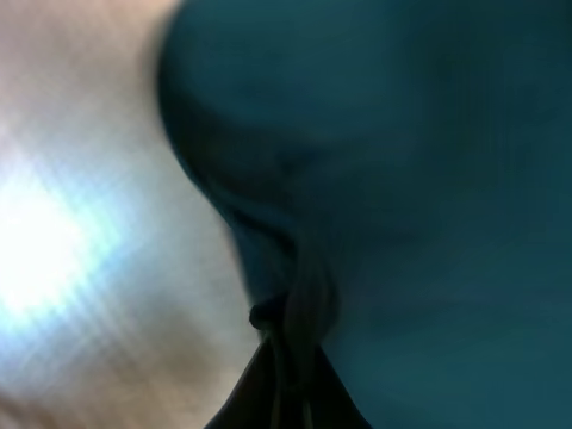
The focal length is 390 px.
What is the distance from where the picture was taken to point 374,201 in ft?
0.505

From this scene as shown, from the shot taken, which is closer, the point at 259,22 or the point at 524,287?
the point at 259,22

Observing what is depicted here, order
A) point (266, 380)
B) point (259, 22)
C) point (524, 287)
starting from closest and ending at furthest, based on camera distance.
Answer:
point (266, 380) < point (259, 22) < point (524, 287)

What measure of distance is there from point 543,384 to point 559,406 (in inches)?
0.60

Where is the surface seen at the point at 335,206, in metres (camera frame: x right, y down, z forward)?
(0.020, -0.003, 0.153)

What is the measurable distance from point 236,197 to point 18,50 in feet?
0.295

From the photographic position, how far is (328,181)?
0.151 meters

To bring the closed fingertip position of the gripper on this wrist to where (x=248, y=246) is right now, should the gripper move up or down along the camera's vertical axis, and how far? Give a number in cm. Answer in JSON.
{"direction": "up", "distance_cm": 2.2}

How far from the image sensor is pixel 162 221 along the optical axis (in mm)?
149

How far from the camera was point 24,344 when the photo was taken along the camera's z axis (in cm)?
14.9

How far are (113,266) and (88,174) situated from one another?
3.6cm

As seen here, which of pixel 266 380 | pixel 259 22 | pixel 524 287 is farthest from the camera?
pixel 524 287

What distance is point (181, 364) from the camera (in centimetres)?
15.7

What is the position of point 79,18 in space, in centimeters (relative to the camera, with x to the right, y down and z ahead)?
(-7.2, -6.8, 13.6)

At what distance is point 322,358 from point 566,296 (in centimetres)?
14.8

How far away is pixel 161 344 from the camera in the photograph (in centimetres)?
15.5

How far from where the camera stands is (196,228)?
0.494ft

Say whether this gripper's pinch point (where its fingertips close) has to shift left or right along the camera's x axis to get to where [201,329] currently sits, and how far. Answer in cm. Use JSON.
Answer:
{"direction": "left", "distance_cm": 3.5}

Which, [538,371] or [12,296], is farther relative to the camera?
[538,371]

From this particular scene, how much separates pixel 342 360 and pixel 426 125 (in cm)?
10.2

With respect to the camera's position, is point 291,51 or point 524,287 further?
point 524,287

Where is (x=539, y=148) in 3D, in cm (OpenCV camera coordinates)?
(10.5, -2.7, 15.6)

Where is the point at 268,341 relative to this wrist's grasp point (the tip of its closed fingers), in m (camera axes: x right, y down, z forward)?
(-0.005, -0.006, -0.009)

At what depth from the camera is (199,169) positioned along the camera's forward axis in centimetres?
14.4

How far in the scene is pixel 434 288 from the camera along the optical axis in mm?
161

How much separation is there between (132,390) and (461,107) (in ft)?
0.569

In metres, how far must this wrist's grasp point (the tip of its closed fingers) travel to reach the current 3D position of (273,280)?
0.060
